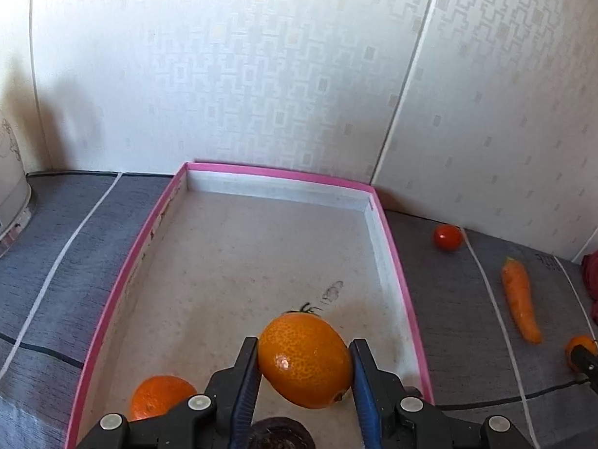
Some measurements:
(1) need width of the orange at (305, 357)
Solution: 38 millimetres
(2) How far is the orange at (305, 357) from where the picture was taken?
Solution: 96 millimetres
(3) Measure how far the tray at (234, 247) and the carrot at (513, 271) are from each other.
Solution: 269 millimetres
